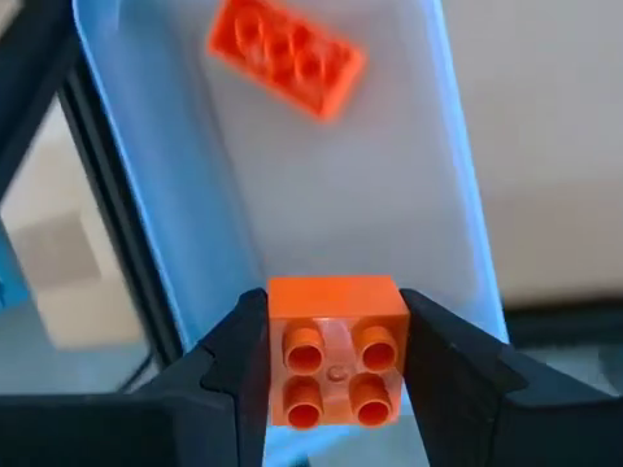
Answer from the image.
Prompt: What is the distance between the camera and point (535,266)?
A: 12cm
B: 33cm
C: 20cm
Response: C

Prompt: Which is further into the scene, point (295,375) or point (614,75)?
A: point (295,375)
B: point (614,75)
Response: B

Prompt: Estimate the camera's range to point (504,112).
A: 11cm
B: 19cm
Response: B

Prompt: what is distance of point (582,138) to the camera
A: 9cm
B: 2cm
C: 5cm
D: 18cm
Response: D

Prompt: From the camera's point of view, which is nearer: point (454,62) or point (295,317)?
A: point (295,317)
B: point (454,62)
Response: A

